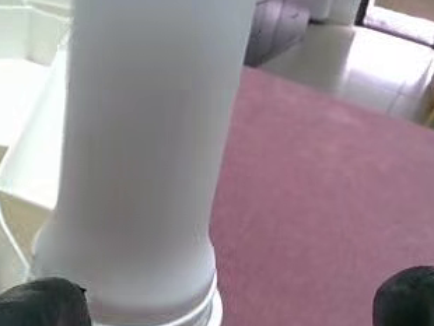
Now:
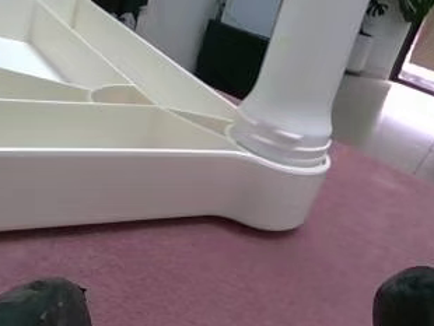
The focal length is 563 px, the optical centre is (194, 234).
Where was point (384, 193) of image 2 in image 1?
[340, 126]
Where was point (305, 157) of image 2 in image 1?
moved
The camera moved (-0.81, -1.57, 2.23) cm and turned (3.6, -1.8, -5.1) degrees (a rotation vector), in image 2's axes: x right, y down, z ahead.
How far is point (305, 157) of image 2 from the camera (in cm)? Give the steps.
Same point in image 1: it moved, so can't triangulate
Estimated depth ≈ 28.0 cm
